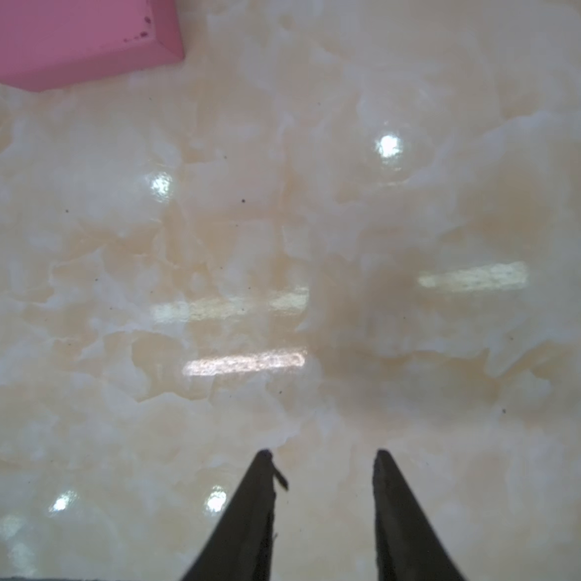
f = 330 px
how much do we translate the arm in the plane at right angles to the fingers to target the pink block
A rough figure will do. Don't use digits.
Left by nine centimetres, up by eleven centimetres.
if the hand moves 3 centimetres straight ahead, does it still fall short of the pink block
(yes/no)
Yes.
